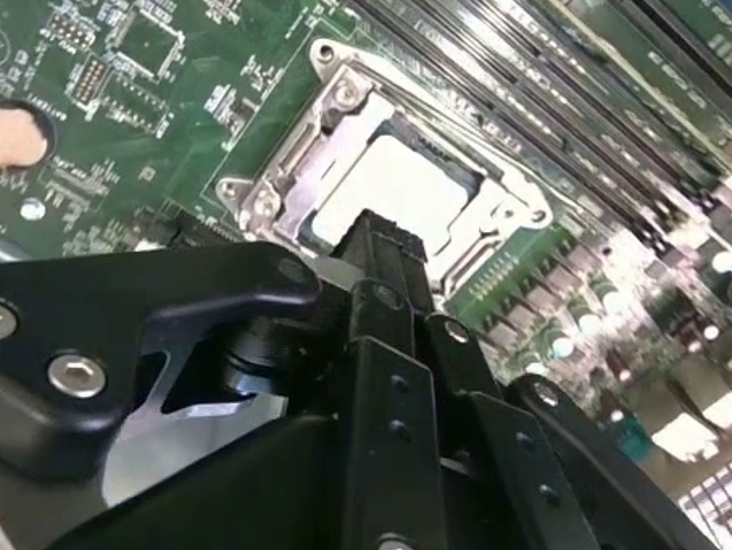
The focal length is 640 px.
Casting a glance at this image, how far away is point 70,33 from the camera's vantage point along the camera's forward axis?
7.60 inches

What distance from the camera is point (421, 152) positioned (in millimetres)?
215

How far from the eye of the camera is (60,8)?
0.622 ft

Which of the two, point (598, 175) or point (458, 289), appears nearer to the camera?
point (598, 175)

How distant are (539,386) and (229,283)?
6.4 centimetres

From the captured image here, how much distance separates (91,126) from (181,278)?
13.7cm

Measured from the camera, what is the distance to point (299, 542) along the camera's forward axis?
69 mm

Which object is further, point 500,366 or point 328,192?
point 500,366

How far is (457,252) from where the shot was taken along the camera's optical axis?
9.23 inches

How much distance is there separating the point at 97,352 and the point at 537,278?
19.8 cm

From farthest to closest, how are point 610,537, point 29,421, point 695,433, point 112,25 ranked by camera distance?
point 695,433 > point 112,25 > point 610,537 > point 29,421

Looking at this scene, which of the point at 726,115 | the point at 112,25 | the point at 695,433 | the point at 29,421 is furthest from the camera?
the point at 695,433

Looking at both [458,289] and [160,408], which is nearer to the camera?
[160,408]

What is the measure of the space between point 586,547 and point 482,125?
159mm

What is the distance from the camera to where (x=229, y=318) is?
4.01 inches

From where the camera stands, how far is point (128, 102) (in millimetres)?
205

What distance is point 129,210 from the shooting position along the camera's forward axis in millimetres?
224

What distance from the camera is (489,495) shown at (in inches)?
3.48

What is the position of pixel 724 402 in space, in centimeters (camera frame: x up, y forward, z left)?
(-4.9, 25.0, -13.8)

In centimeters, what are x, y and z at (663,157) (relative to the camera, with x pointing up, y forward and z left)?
(4.0, 22.3, -10.2)

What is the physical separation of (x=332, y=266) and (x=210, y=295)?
4.3cm

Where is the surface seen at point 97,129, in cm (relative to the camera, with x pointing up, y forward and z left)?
(4.8, 20.9, 8.9)

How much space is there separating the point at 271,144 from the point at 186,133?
0.029m
